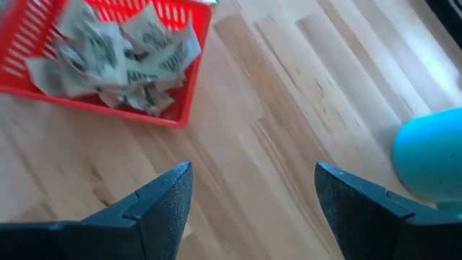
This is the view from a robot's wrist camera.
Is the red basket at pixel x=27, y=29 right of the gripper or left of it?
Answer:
left
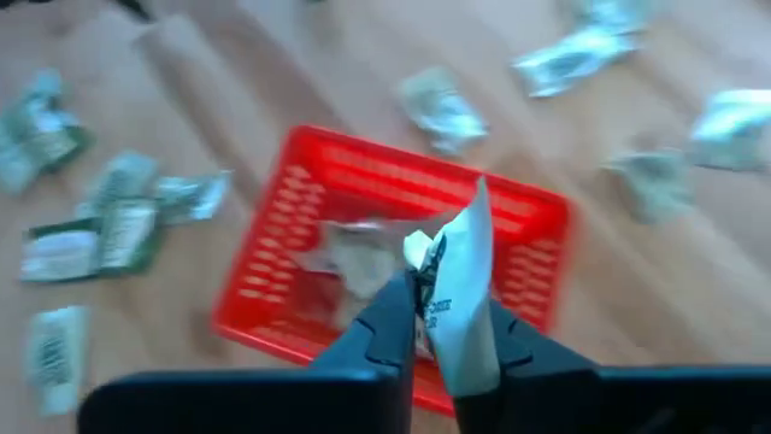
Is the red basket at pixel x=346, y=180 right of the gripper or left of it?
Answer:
left
